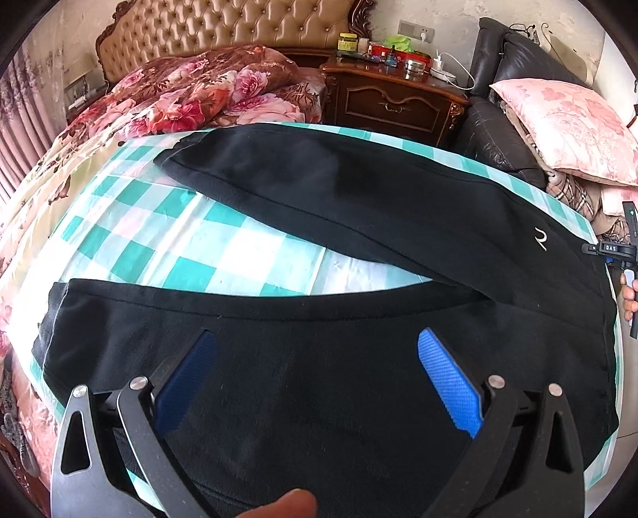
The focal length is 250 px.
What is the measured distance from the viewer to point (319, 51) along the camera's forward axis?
2.971 feet

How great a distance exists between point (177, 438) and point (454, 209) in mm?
391

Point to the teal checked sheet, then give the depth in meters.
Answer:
(191, 238), 0.273 meters

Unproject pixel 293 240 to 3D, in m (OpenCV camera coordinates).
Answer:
(-0.028, -0.025, 0.269)

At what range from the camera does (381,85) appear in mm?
720

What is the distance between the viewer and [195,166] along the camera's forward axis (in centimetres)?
33.8

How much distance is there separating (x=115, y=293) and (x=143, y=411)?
0.249 metres

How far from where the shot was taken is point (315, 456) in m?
0.151

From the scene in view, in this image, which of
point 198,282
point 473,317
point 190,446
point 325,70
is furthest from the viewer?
point 325,70

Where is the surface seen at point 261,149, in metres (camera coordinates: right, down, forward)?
(-0.091, -0.179, 0.356)

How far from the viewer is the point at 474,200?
28.7 centimetres

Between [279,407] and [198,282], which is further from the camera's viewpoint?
[198,282]

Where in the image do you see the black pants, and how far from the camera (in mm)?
(359, 222), 246 mm

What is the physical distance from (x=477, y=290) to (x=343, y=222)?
15.6 centimetres

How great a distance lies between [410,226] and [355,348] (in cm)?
12.9

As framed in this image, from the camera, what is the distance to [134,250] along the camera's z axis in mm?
270

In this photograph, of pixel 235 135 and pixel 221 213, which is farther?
pixel 235 135

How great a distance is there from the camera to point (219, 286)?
0.787 feet

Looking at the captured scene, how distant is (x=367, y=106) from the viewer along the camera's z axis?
809 mm
